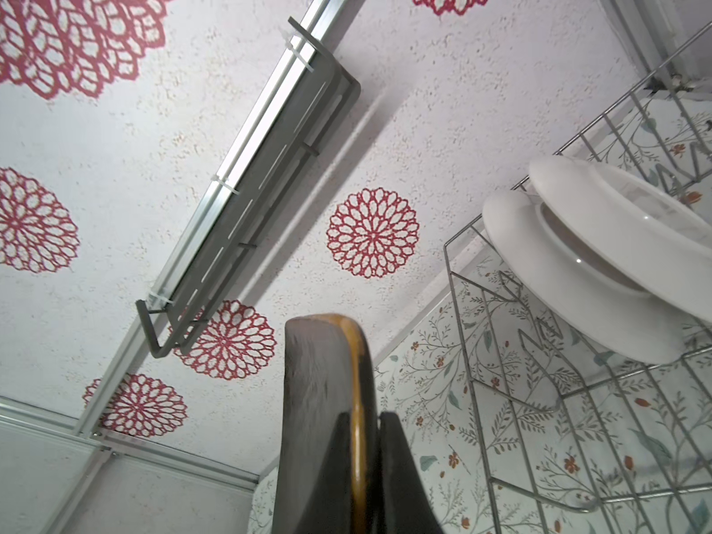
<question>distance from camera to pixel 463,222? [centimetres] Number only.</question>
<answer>54.5</answer>
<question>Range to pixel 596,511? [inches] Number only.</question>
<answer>10.1</answer>
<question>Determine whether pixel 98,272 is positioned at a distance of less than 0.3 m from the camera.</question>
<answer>no</answer>
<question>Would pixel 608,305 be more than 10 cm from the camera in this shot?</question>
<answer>yes</answer>
